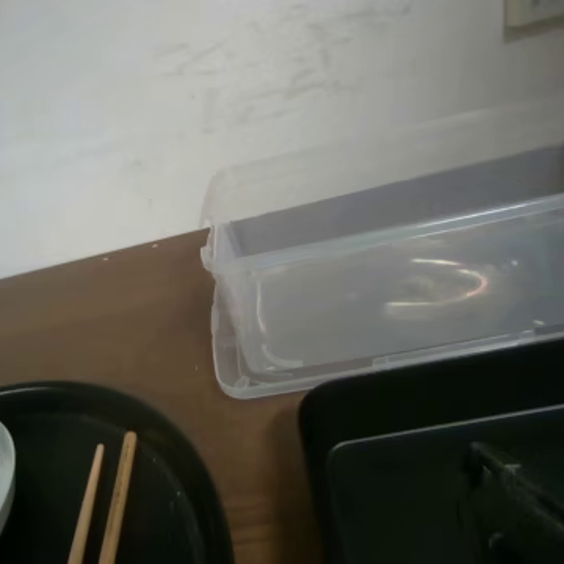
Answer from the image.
1. Estimate how much forward motion is left before the fingertips come level with the round black tray at column 61, row 415. Give it in mm.
230 millimeters
2. What side-to-side motion aligns the claw with the round black tray at column 61, row 415, in mm?
left: 113 millimeters
